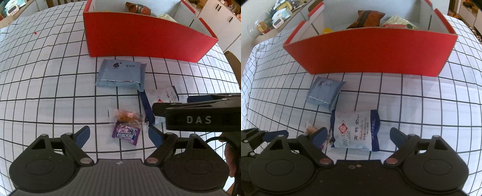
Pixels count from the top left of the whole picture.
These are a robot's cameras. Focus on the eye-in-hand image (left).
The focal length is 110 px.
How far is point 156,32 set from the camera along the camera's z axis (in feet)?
0.506

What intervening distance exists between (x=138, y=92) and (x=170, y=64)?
0.111 m

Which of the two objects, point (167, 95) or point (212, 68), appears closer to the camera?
point (167, 95)

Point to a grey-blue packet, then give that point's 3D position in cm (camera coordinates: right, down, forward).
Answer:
[120, 72], at (0.2, -4.9, 19.2)

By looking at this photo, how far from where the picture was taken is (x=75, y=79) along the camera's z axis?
0.653 ft

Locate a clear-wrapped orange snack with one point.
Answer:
(128,117)

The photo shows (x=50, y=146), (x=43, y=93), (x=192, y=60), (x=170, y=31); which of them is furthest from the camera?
(x=192, y=60)

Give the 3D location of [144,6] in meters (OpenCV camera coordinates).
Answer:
(0.074, -0.276, 0.238)

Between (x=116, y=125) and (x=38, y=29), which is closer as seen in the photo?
(x=116, y=125)

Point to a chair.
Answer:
(233,63)

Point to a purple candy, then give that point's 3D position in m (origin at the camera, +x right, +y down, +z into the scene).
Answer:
[126,133], at (0.011, 0.050, 0.167)

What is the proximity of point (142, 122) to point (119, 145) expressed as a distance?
0.054 m

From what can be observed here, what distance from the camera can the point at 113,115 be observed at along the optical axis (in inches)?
7.26

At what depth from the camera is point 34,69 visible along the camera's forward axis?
0.198 meters

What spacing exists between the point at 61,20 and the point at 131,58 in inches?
10.65

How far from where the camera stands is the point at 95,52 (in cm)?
20.3

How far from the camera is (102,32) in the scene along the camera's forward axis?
0.156m

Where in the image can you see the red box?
(143, 37)

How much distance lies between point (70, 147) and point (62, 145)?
0.015 meters

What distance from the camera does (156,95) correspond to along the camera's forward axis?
0.185 metres

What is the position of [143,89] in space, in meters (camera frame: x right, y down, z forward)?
(0.040, -0.019, 0.185)

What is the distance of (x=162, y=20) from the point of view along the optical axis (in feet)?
0.418
